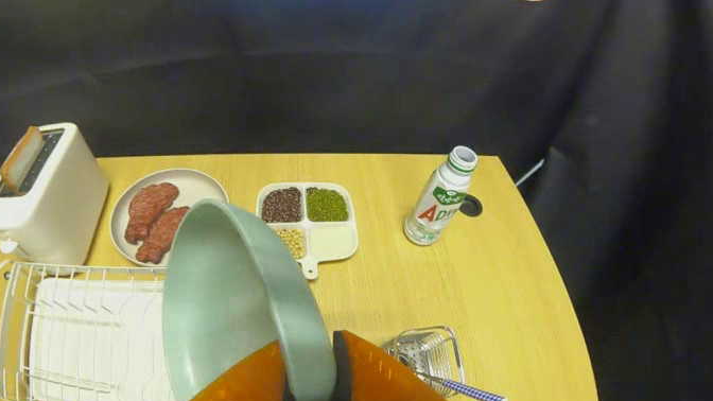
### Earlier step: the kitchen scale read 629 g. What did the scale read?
The kitchen scale read 629 g.

### Find the depth of the wooden table near 485,282. Reply in plain English.
As far as I can tell, the wooden table near 485,282 is 53.1 centimetres from the camera.

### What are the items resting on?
A light wooden table

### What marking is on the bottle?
The white bottle has red lettering starting with a large A, and a green patch above it.

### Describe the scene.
An orange gripper holds a pale green plate above a table. Around it are a white toaster, a plate of reddish-brown meat-like pieces, a divided dish, a bottle, a white wire rack and a metal mesh holder. A dark cloth hangs behind the table.

